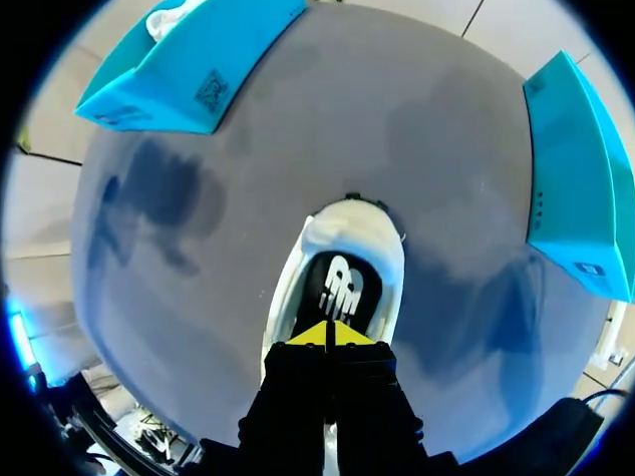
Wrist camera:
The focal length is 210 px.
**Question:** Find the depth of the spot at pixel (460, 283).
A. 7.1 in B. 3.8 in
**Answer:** A. 7.1 in

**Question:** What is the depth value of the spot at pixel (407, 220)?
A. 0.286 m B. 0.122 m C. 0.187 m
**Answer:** C. 0.187 m

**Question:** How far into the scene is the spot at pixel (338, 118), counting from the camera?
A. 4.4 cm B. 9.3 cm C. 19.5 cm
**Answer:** C. 19.5 cm

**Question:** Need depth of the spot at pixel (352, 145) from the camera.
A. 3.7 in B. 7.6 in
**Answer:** B. 7.6 in

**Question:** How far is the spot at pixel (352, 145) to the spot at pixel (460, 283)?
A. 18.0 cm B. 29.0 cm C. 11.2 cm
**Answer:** A. 18.0 cm

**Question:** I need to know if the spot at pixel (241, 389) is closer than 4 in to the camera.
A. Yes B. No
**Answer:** B. No

